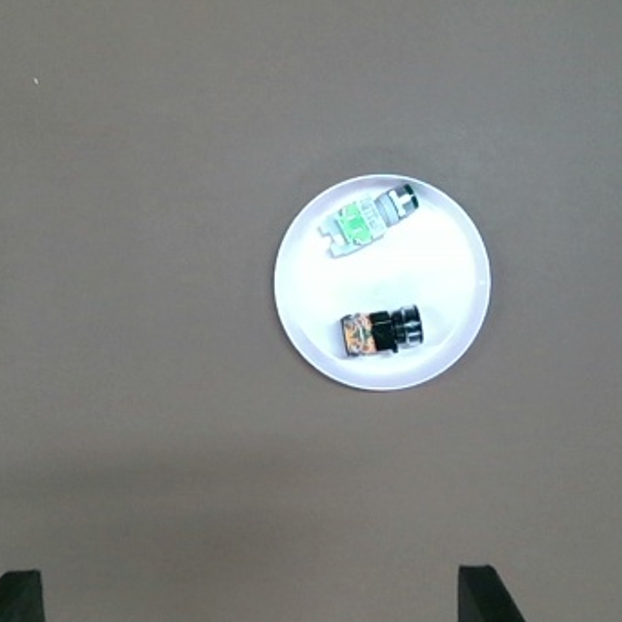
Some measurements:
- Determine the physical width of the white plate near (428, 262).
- about 18.4 cm
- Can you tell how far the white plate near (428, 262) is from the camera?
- about 61.3 cm
